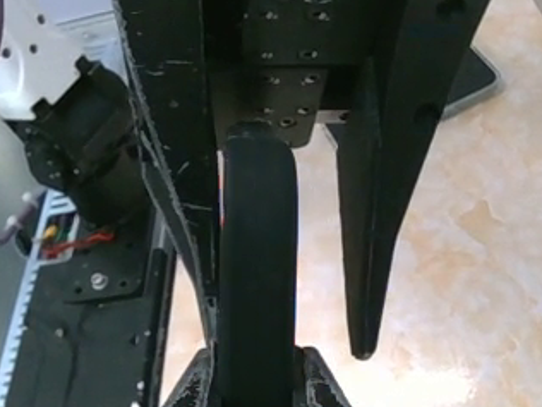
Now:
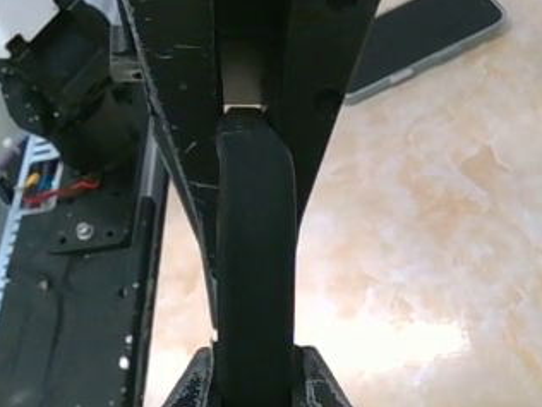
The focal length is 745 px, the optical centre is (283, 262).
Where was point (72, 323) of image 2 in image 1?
[86, 370]
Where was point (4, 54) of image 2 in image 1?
[29, 115]
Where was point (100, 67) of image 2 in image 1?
[117, 127]
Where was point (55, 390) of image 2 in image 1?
out of view
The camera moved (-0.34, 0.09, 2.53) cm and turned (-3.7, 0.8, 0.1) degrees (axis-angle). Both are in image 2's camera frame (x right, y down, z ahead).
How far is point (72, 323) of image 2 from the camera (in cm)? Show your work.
Same point in image 1: (86, 370)
Lens distortion: small
Corrected for the turn = (86, 370) rotated by (3.7, -0.8, -0.1) degrees = (76, 322)
Disparity in x = 76 - 72 = 4 px, too small to triangulate
Depth ≈ 54.6 cm
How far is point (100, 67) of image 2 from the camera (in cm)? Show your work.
Same point in image 1: (117, 127)
Lens distortion: small
Corrected for the turn = (117, 127) rotated by (3.7, -0.8, -0.1) degrees = (103, 76)
Disparity in y = 76 - 67 = 9 px, too small to triangulate
Depth ≈ 53.6 cm
